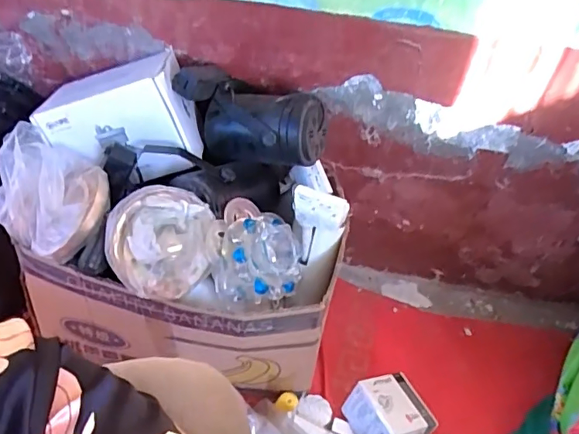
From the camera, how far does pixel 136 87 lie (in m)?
0.67

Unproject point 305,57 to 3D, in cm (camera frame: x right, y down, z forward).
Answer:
(2.3, -23.1, 74.1)

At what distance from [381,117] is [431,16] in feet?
0.55

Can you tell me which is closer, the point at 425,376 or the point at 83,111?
the point at 83,111

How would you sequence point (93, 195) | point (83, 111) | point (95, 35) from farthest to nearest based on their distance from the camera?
point (95, 35), point (83, 111), point (93, 195)

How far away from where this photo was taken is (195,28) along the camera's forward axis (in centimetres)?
72.0

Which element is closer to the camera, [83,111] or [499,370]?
[83,111]

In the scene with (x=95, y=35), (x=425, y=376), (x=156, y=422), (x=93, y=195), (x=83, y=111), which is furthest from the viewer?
(x=425, y=376)

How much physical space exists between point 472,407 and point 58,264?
2.400 ft

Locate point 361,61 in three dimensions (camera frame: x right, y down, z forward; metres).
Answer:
(0.103, -0.223, 0.733)

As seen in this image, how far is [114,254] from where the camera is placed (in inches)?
24.30

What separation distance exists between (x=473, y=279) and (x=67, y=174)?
2.517 feet

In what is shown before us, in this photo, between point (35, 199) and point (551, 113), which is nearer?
point (35, 199)

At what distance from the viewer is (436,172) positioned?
0.85 meters

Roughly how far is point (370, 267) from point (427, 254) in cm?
11.9

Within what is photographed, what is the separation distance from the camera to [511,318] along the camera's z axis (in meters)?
1.01

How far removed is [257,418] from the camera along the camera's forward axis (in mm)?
752

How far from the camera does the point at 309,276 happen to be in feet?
2.46

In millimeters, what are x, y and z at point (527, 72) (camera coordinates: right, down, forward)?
(328, -200, 710)

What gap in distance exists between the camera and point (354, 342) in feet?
3.09

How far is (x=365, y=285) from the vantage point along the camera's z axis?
103.8cm

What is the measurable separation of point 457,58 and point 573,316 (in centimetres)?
61.1

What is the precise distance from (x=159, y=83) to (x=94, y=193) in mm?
178
